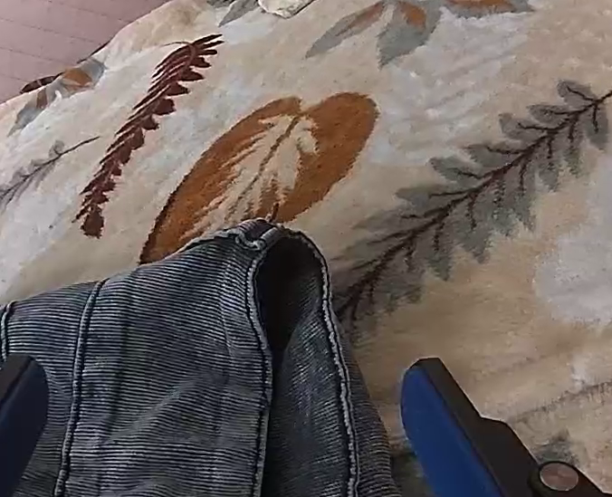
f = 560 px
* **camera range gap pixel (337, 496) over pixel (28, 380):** 46 mm
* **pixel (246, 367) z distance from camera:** 192 mm
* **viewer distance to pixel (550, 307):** 192 mm
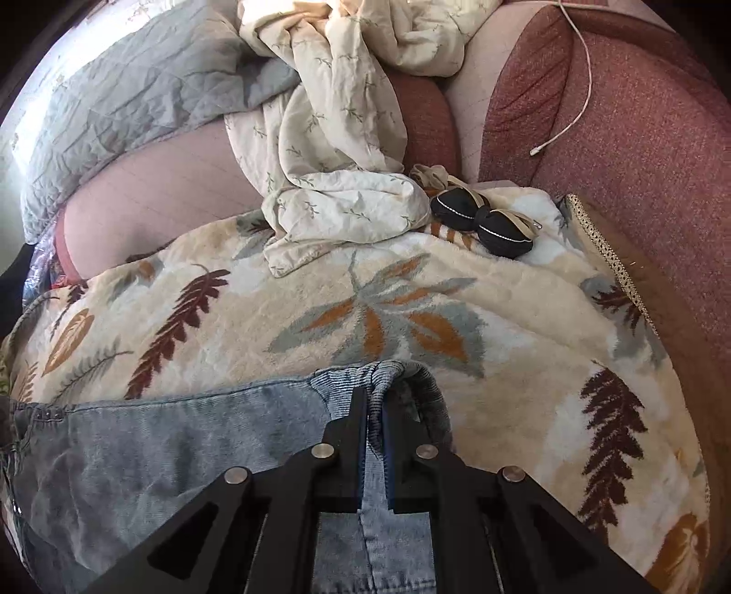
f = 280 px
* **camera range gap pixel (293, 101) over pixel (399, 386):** 127 mm
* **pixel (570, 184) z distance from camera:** 310 mm
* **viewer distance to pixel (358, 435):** 84 mm
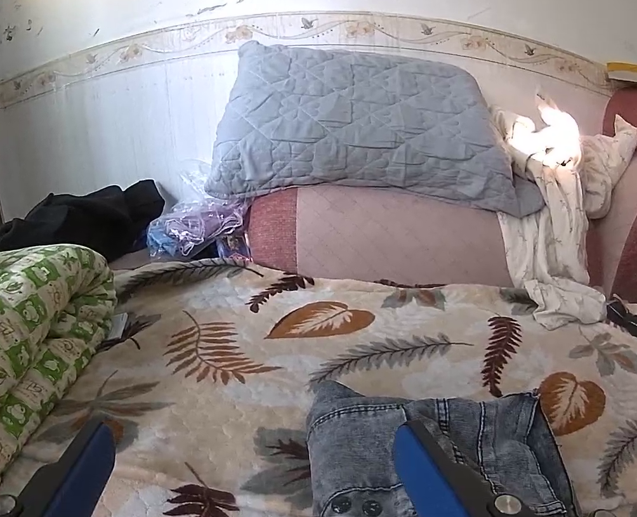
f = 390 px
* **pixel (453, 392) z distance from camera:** 445 mm
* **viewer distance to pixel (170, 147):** 959 mm
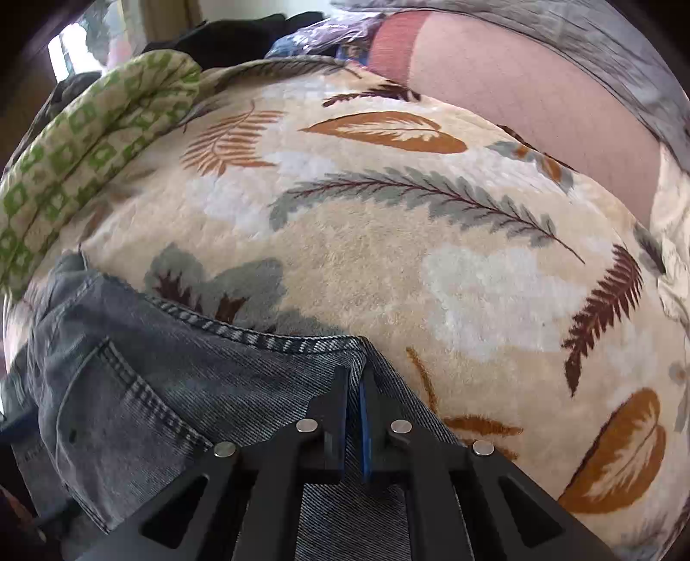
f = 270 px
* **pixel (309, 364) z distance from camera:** 121 mm
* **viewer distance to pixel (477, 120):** 265 mm
